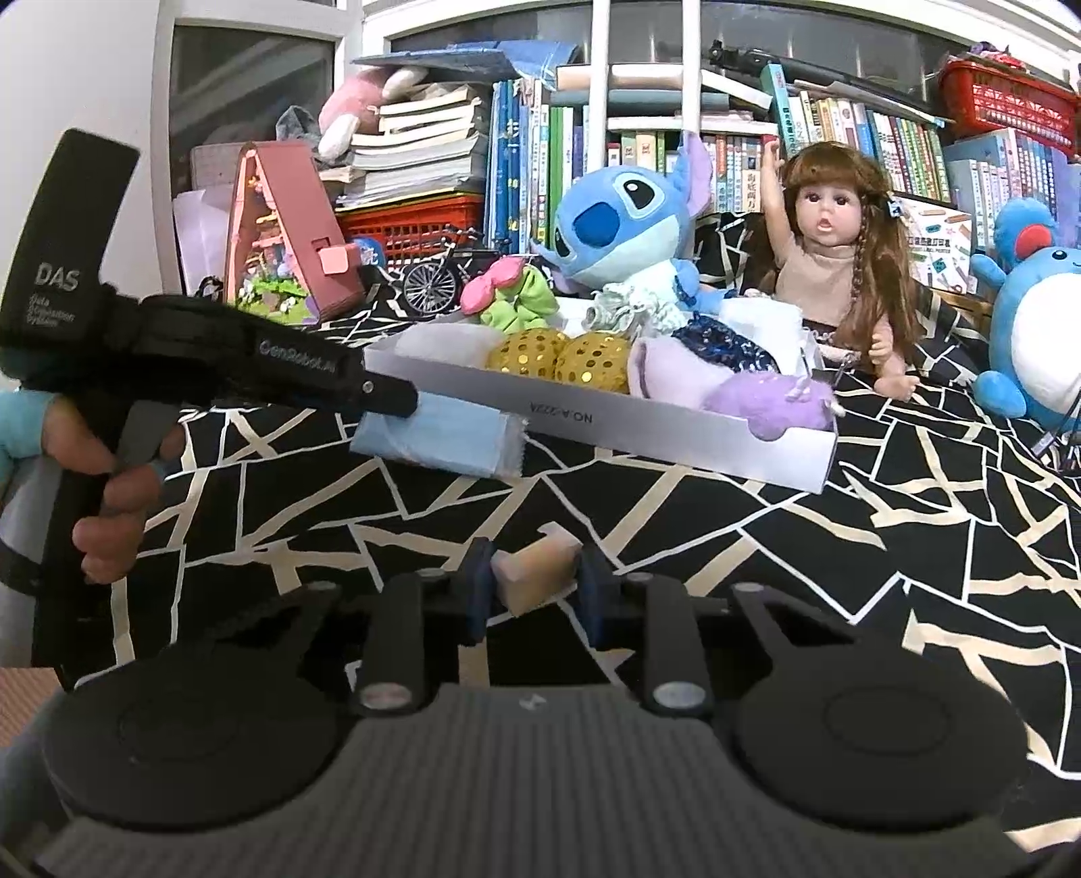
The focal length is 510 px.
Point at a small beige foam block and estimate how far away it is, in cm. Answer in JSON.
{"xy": [534, 581], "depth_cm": 12.1}
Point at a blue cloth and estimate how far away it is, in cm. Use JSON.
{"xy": [446, 443], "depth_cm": 23.0}
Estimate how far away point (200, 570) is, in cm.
17.9
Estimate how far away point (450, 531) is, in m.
0.214
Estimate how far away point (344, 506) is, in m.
0.228
